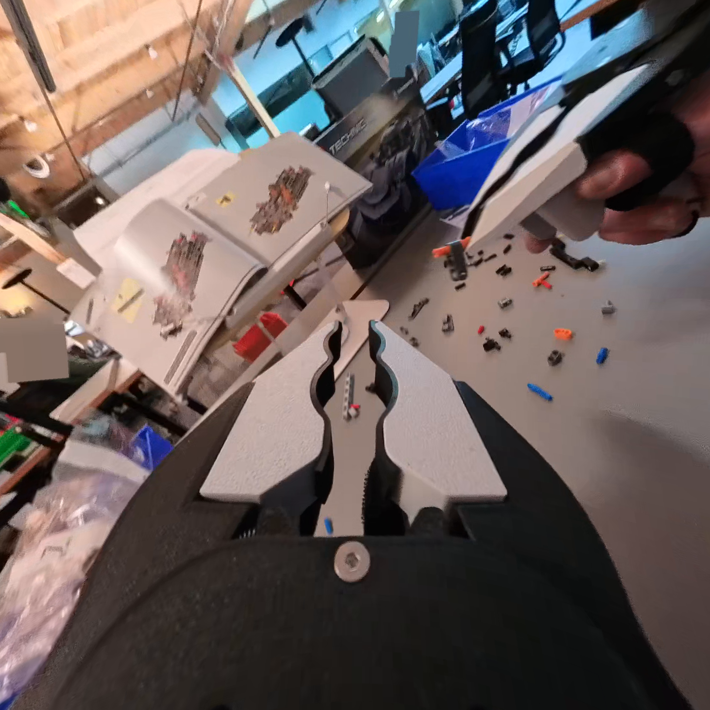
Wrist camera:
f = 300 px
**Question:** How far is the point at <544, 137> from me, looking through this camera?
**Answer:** about 172 millimetres

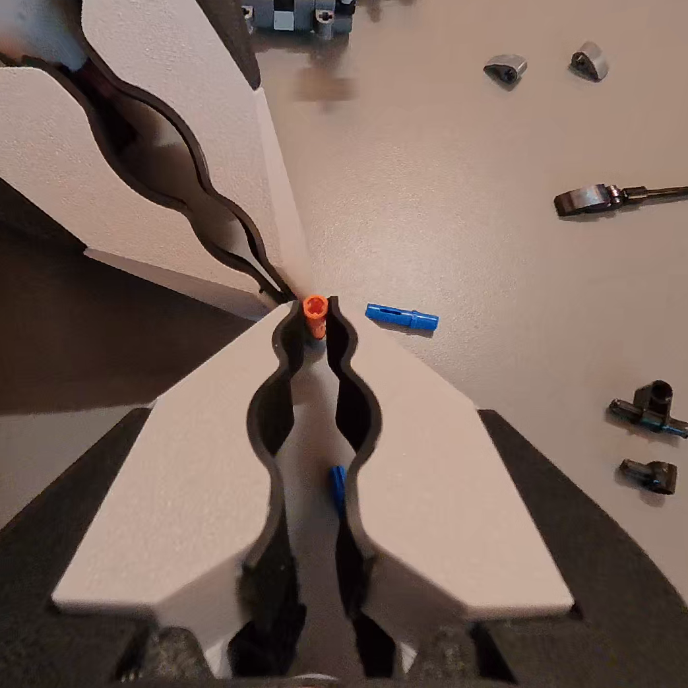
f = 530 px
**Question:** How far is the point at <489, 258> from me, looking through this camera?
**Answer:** about 193 millimetres

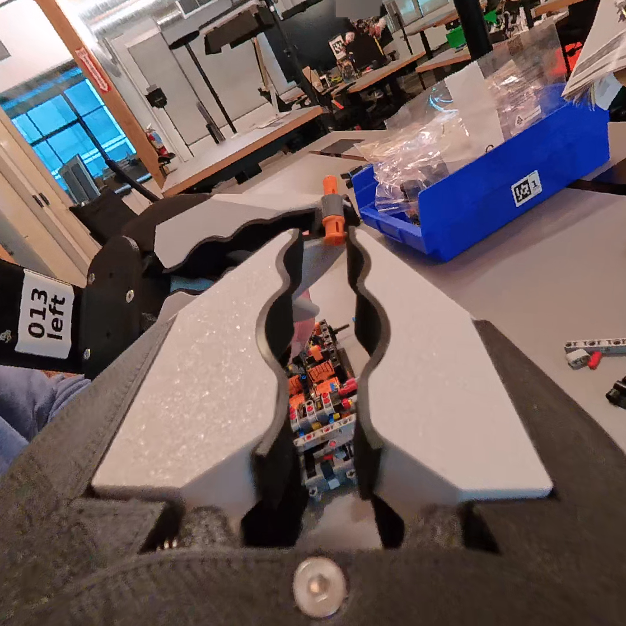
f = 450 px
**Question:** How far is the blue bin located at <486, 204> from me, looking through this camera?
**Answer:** about 526 millimetres

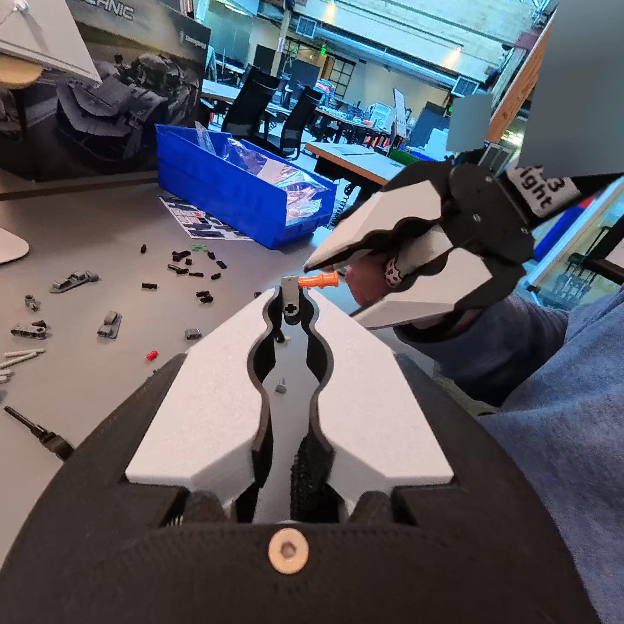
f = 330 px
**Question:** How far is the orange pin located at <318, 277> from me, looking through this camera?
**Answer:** about 147 millimetres

